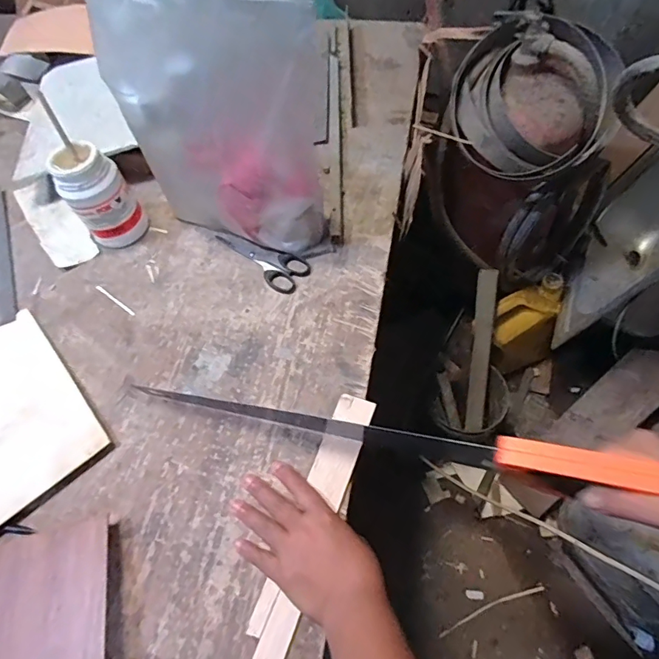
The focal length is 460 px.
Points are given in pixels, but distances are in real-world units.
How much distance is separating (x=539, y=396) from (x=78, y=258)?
42.98 inches

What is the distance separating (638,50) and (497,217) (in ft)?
2.904

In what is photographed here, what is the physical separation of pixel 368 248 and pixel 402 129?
0.247 metres

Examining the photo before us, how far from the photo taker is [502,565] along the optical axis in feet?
3.427

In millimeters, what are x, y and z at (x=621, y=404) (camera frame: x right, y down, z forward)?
(647, 167, 1000)

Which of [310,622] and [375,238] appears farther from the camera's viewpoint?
[375,238]

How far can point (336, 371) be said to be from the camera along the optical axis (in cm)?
53.8

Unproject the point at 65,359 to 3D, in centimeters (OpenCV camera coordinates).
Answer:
(-33.2, 3.7, 58.2)

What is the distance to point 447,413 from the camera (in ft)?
3.391

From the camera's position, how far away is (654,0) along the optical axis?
1.209 m

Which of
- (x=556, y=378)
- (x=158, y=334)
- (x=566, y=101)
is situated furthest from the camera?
(x=556, y=378)

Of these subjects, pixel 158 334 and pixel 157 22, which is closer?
pixel 157 22

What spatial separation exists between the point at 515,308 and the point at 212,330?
2.420ft

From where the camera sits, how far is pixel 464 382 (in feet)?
3.510

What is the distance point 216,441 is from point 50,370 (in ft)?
0.793

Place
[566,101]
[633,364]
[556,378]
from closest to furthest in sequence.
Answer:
[566,101]
[633,364]
[556,378]

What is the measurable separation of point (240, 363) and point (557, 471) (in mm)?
360

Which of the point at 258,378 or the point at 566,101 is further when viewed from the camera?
the point at 566,101

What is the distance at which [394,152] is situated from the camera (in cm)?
70.5

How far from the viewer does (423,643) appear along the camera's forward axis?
0.973 meters

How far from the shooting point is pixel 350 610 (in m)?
0.369

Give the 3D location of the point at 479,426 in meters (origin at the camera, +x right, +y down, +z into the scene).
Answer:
(0.351, 0.225, 1.061)

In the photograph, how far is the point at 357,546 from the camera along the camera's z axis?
418mm
